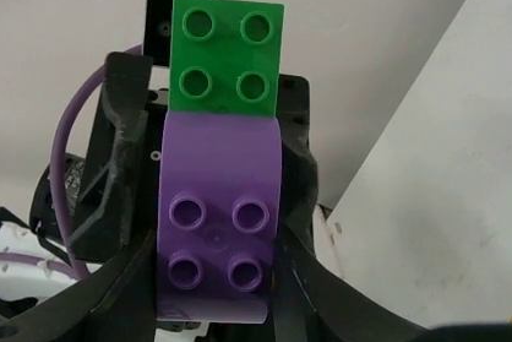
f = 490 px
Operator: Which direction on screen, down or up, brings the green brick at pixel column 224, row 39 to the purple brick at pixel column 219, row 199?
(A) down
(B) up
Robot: A
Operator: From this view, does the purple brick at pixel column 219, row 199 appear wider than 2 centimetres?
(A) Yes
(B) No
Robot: A
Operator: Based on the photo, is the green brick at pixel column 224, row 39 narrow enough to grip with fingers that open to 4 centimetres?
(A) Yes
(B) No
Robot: A
